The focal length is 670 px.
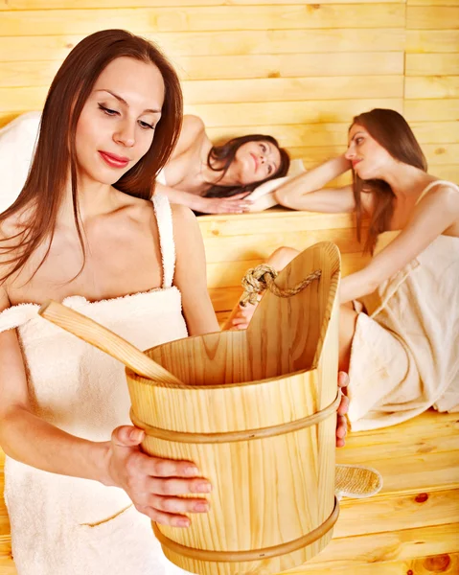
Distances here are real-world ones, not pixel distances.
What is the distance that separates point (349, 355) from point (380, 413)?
24 centimetres

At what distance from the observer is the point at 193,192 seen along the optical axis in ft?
9.09

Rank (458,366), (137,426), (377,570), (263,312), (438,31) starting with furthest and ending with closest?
1. (438,31)
2. (458,366)
3. (377,570)
4. (263,312)
5. (137,426)

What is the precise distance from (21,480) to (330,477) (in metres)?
0.65

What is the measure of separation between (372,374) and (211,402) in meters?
1.83

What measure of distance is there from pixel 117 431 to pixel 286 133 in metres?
2.34

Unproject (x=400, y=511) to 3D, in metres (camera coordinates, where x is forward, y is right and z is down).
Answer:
(1.80, 0.46, 0.60)

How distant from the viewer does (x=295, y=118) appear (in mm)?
2871

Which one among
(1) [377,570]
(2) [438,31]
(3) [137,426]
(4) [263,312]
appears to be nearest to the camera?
(3) [137,426]

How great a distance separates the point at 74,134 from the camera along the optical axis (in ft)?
3.57

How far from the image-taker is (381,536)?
179cm

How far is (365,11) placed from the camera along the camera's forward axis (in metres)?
2.84

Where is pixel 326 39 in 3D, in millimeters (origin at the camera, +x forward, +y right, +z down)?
(2826, 411, -1051)

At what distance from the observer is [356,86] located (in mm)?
2896

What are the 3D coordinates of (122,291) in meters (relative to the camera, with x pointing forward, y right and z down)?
(1.17, -0.19, 0.01)

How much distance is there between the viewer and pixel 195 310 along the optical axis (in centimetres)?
122

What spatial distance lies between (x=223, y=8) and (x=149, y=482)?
2420mm

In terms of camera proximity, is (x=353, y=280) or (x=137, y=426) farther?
(x=353, y=280)

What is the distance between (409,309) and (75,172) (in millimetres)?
1701

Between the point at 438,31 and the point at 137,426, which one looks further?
the point at 438,31

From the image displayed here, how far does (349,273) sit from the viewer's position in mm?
2869

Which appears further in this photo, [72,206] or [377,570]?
[377,570]

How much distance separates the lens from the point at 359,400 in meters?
2.33
